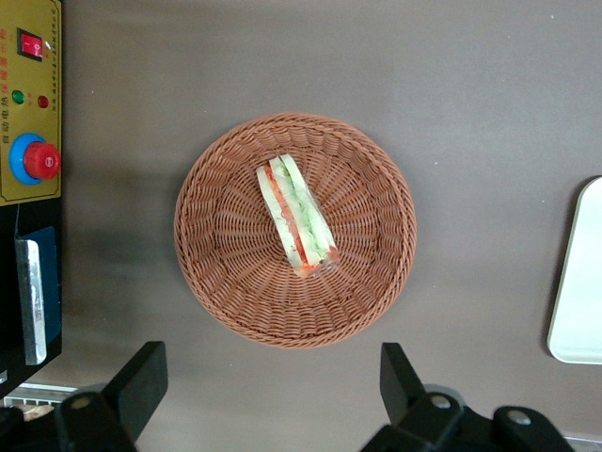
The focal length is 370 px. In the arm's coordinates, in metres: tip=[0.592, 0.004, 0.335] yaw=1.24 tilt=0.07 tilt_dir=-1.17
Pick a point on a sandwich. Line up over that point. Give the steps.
Sandwich: pixel (296, 217)
Spot straight below the gripper: (302, 231)
Offset right in the image ≈ -0.007 m
Offset up in the image ≈ 0.014 m
Image right, in the arm's axes = (cos(yaw), sin(yaw)) = (cos(1.24), sin(1.24)) = (0.325, 0.946)
Image up, in the arm's axes = (-sin(yaw), cos(yaw)) = (-0.946, 0.325)
Move = offset right × image right + offset up × image up = -0.007 × (0.325, 0.946) + 0.014 × (-0.946, 0.325) = (-0.016, -0.002) m
Goal = tip + move = (0.592, 0.004) + (-0.016, -0.002) = (0.576, 0.002) m
Distance to move = √((-0.016)² + (-0.002)²) = 0.016 m
Lined up before the move (within 0.02 m)? 0.016 < 0.02, so yes
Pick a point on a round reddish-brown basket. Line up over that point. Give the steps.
Round reddish-brown basket: pixel (216, 272)
Spot straight below the gripper: (302, 231)
Offset right in the image ≈ -0.119 m
Offset up in the image ≈ -0.070 m
Image right, in the arm's axes = (cos(yaw), sin(yaw)) = (cos(1.24), sin(1.24)) = (0.325, 0.946)
Image up, in the arm's axes = (-sin(yaw), cos(yaw)) = (-0.946, 0.325)
Move = offset right × image right + offset up × image up = -0.119 × (0.325, 0.946) + (-0.070) × (-0.946, 0.325) = (0.028, -0.135) m
Goal = tip + move = (0.592, 0.004) + (0.028, -0.135) = (0.620, -0.131) m
Distance to move = √(0.028² + (-0.135)²) = 0.138 m
Lined up before the move (within 0.02 m)? 0.138 ≥ 0.02, so no
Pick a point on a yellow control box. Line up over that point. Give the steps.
Yellow control box: pixel (29, 104)
Spot straight below the gripper: (302, 231)
Offset right in the image ≈ -0.301 m
Offset up in the image ≈ 0.142 m
Image right, in the arm's axes = (cos(yaw), sin(yaw)) = (cos(1.24), sin(1.24)) = (0.325, 0.946)
Image up, in the arm's axes = (-sin(yaw), cos(yaw)) = (-0.946, 0.325)
Move = offset right × image right + offset up × image up = -0.301 × (0.325, 0.946) + 0.142 × (-0.946, 0.325) = (-0.232, -0.239) m
Goal = tip + move = (0.592, 0.004) + (-0.232, -0.239) = (0.360, -0.235) m
Distance to move = √((-0.232)² + (-0.239)²) = 0.333 m
Lined up before the move (within 0.02 m)? 0.333 ≥ 0.02, so no
